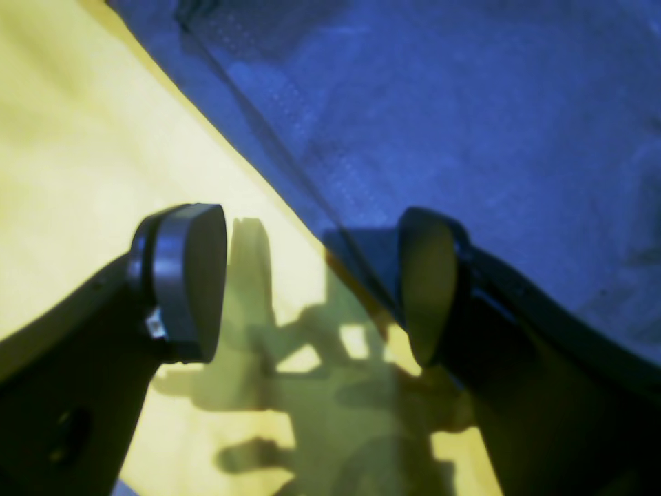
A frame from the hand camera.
The distance from the camera to the yellow cloth @ [3, 137] is 6.1in.
Measured from the camera, the point at [496, 213] is 6.2in away.
In this image, the depth of the point at [294, 286] is roughly 6.6in.
